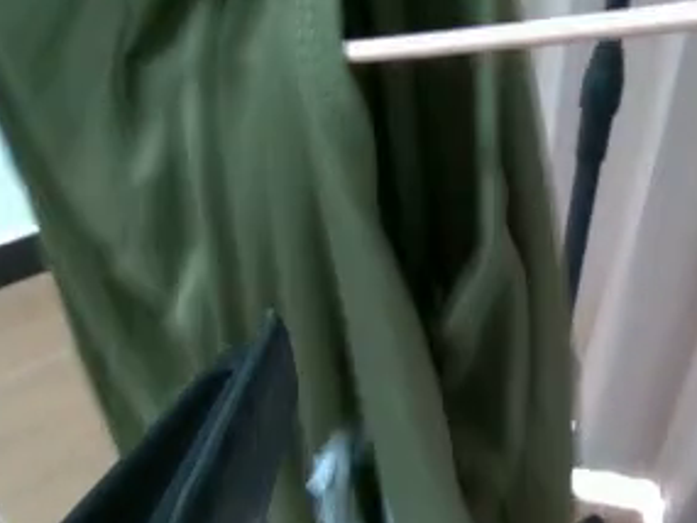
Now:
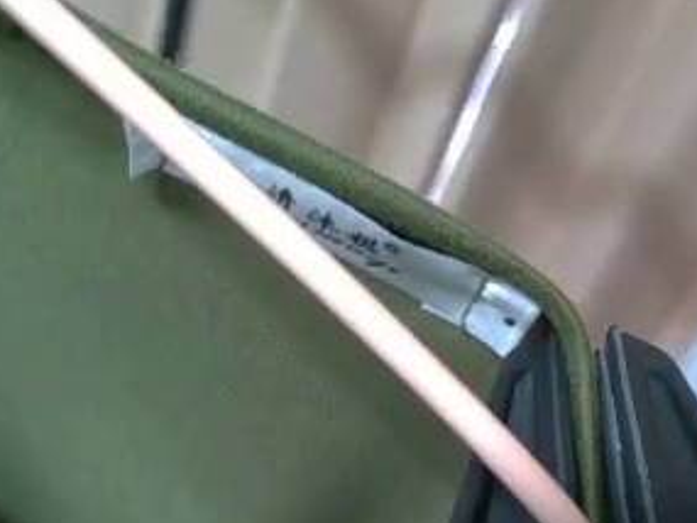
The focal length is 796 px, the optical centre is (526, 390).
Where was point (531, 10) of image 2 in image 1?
out of view
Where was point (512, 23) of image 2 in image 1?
out of view
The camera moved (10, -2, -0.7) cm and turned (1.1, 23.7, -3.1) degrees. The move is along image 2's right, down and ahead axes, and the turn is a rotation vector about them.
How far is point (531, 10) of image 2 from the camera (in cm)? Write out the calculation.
Same point in image 1: out of view, so can't triangulate
Depth ≈ 64.0 cm
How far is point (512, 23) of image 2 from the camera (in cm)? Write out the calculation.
Same point in image 1: out of view, so can't triangulate
Depth ≈ 65.1 cm
